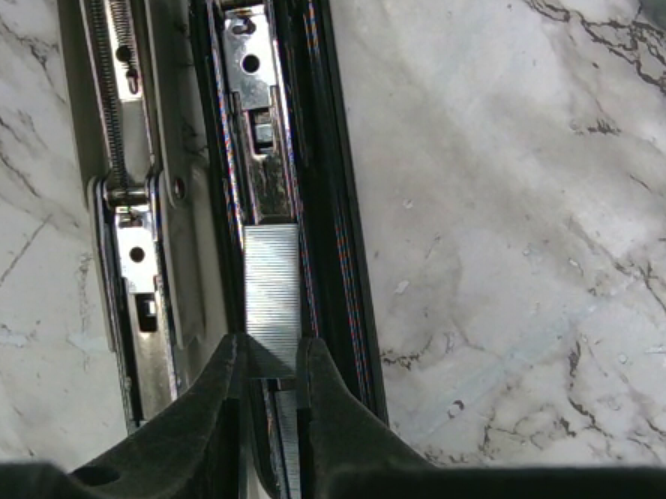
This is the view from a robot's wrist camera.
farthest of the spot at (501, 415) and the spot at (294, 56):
The spot at (501, 415)
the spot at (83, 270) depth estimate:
20 centimetres
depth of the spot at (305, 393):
11 centimetres
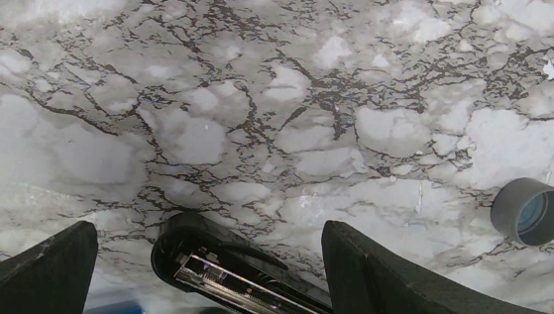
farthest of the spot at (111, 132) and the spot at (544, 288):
The spot at (544, 288)
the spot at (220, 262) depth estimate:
17 centimetres
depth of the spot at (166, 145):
18 centimetres
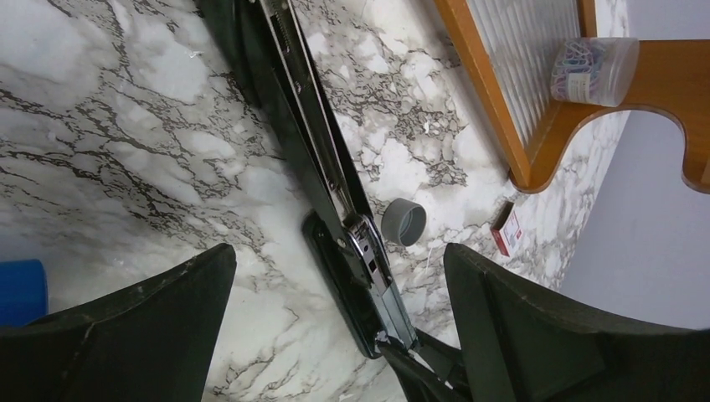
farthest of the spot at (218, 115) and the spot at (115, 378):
The spot at (218, 115)
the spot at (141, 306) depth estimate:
8 centimetres
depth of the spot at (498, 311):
10 centimetres
